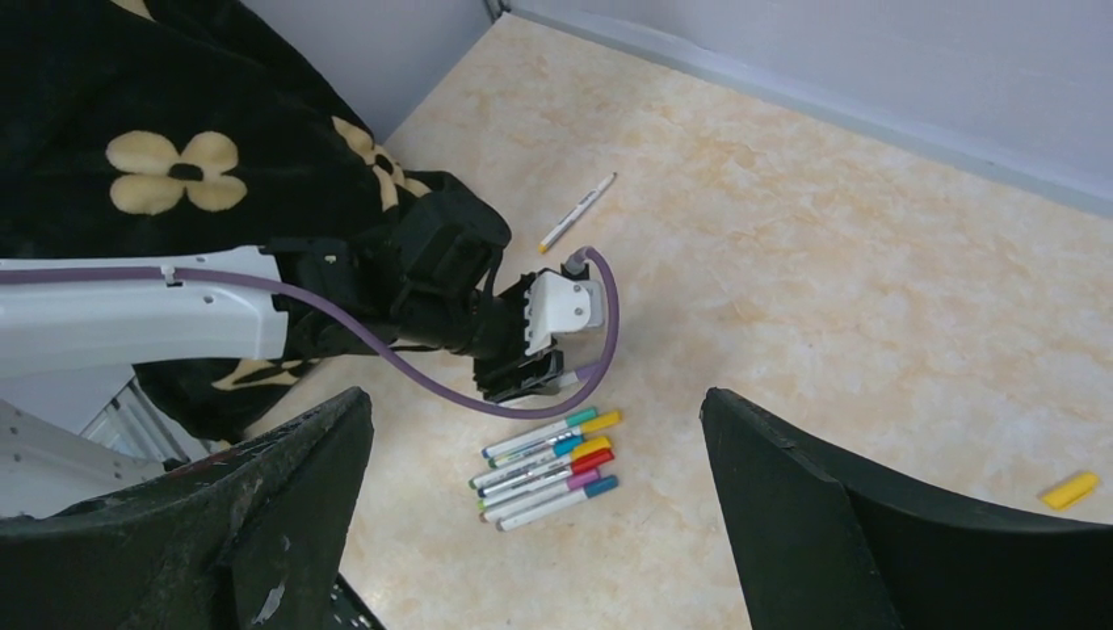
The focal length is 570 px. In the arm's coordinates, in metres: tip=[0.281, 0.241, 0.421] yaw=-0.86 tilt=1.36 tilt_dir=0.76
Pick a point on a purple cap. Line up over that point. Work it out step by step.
Purple cap: at (586, 478)
Where the gripper would land: (667, 552)
Offset right in the image ≈ -0.070 m
Offset up in the image ≈ 0.066 m
Image right, in the arm's axes = (cos(yaw), sin(yaw)) = (cos(-0.86), sin(-0.86)) = (0.652, -0.758)
Image up, in the arm's axes = (-sin(yaw), cos(yaw)) = (0.758, 0.652)
Move = offset right × image right + offset up × image up = -0.070 × (0.652, -0.758) + 0.066 × (0.758, 0.652) = (0.004, 0.096) m
Target = tip + move = (0.281, 0.241) + (0.004, 0.096) = (0.285, 0.337) m
Length of the move = √(0.004² + 0.096²) = 0.096 m
Already lined up (within 0.02 m)? 0.096 ≥ 0.02, so no
